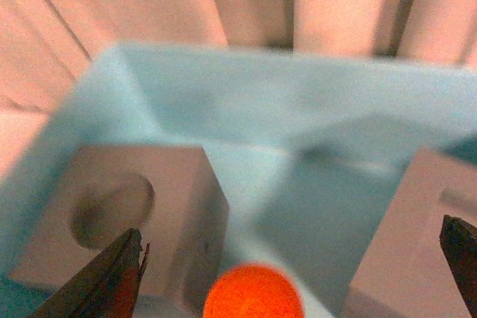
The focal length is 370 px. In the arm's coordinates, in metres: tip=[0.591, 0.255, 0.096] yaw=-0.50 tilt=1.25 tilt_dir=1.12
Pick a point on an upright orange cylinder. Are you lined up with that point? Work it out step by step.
Upright orange cylinder: pixel (255, 316)
Where the gripper would land if lowered straight down: (291, 317)
Gap right in the image ≈ -0.015 m
Gap up in the image ≈ 0.001 m
Image right, in the arm's axes = (cos(yaw), sin(yaw)) = (cos(-0.50), sin(-0.50)) = (0.878, -0.479)
Image up, in the arm's axes = (-sin(yaw), cos(yaw)) = (0.479, 0.878)
Move = gap right * image right + gap up * image up = -0.015 * (0.878, -0.479) + 0.001 * (0.479, 0.878) = (-0.013, 0.008) m
New position = tip + move = (0.591, 0.255) + (-0.013, 0.008) = (0.578, 0.263) m
Length of the move = sqrt((-0.013)^2 + 0.008^2) = 0.015 m
Lined up (within 0.02 m)? 0.015 < 0.02, so yes
